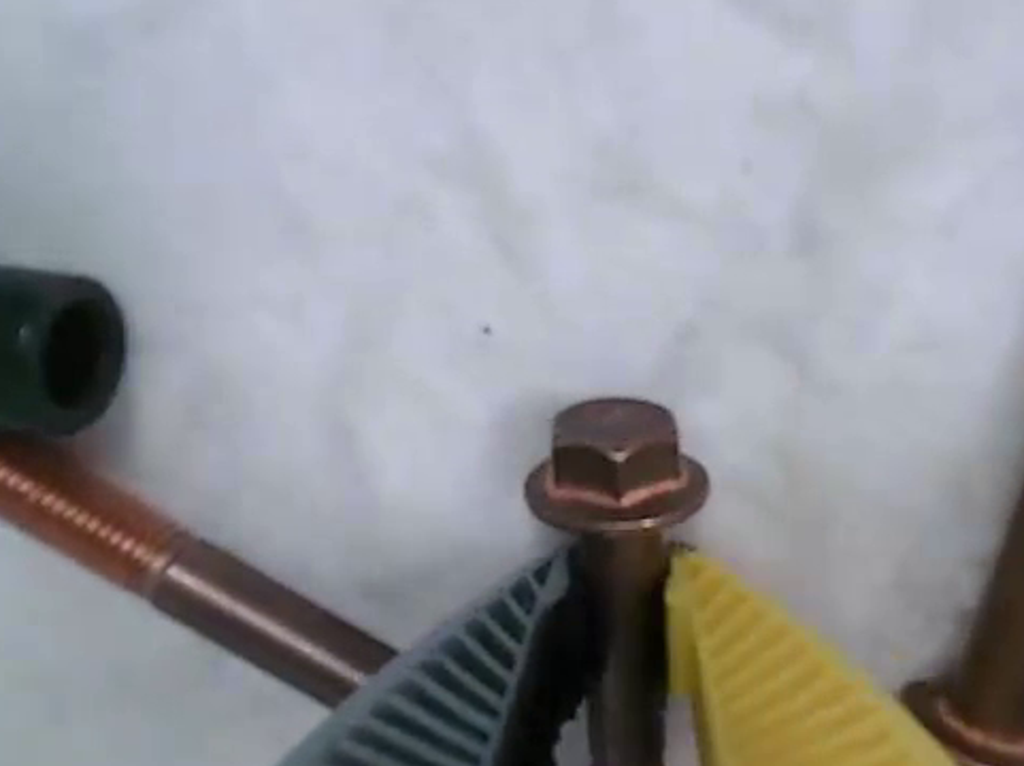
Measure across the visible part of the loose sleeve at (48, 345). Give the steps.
Actual span ≈ 2.1 cm
Edges: (48, 271), (48, 437)
Span in the image = 437 - 271 = 166 px
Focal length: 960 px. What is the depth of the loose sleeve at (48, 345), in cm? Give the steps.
Distance = focal length * actual span / span in the image = 960 * 2.1 / 166 = 12.1 cm
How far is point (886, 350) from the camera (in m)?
0.13
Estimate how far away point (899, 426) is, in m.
0.13
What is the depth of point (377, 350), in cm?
13.0
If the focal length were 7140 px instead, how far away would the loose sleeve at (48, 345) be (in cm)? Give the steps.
Distance = focal length * actual span / span in the image = 7140 * 2.1 / 166 = 90.3 cm
